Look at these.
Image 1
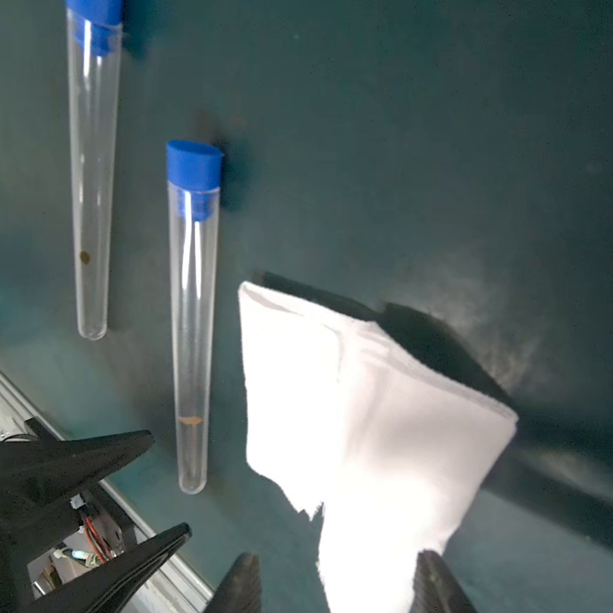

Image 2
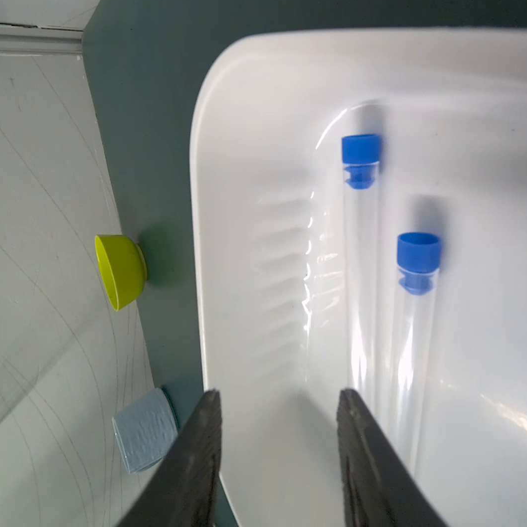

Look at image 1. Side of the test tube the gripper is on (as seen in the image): right
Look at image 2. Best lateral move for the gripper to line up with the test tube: right.
